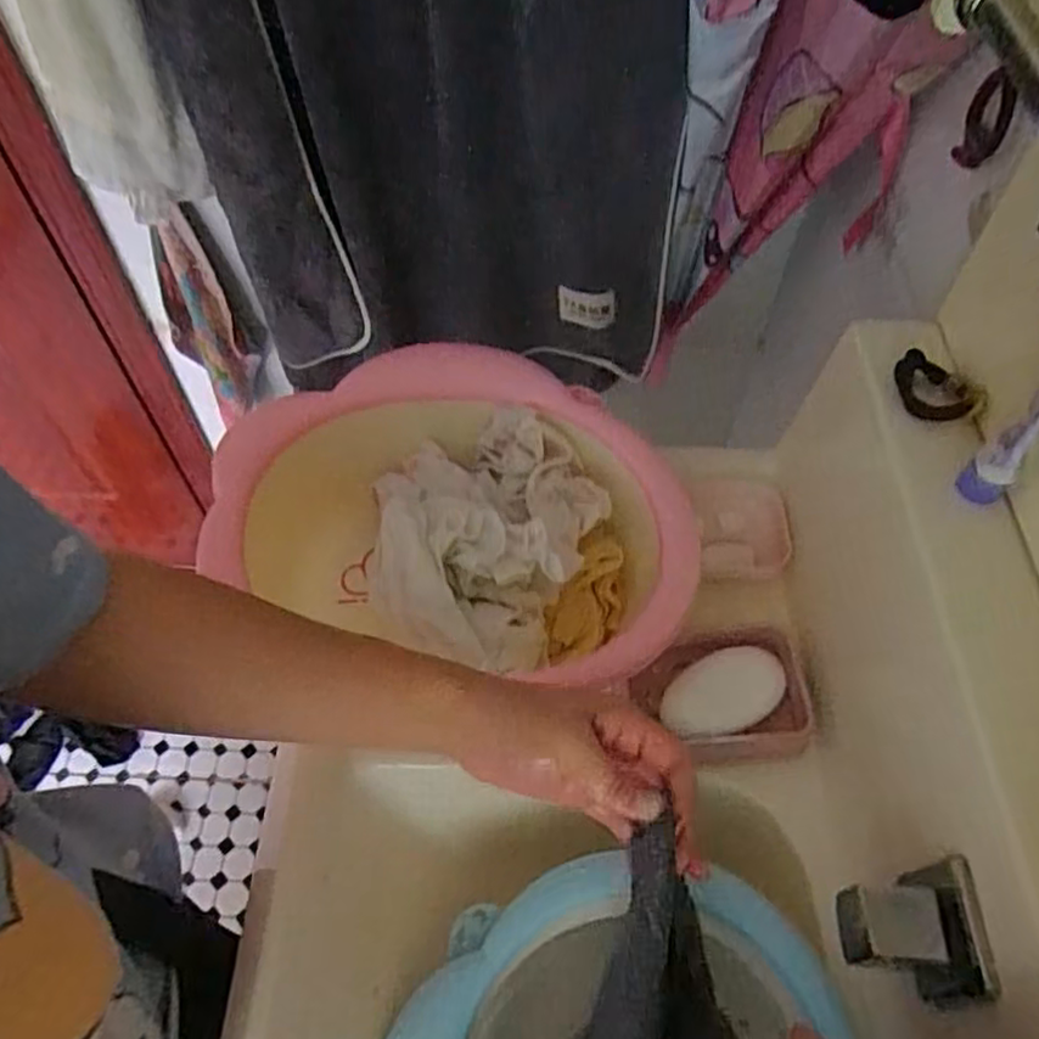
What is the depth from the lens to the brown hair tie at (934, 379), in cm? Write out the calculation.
Opposite edges: (895, 364), (970, 414)
Actual size across the line of sight ≈ 5.7 cm
Apparent size = √((970 − 895)² + (414 − 364)²) = 90 px
Focal length ≈ 800 px
Distance from the camera = focal length × actual size / apparent size = 800 × 5.7 / 90 = 50.7 cm
